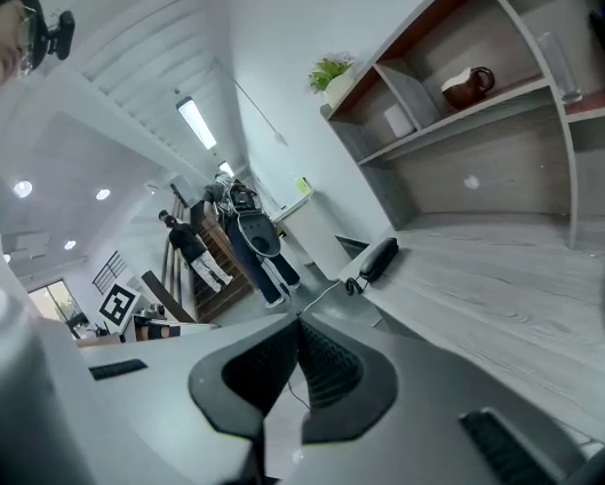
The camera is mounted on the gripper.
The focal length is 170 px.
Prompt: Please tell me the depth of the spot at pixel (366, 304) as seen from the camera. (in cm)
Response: Its depth is about 105.6 cm.

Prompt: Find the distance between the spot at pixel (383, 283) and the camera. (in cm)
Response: Estimated at 51.6 cm.

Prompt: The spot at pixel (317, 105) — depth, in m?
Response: The depth is 0.797 m.

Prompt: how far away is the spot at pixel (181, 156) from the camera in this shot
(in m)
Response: Looks like 2.474 m.

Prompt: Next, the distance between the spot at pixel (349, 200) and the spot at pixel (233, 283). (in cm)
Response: Somewhere around 241.3 cm.

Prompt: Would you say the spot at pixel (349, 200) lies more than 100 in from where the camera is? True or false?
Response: False

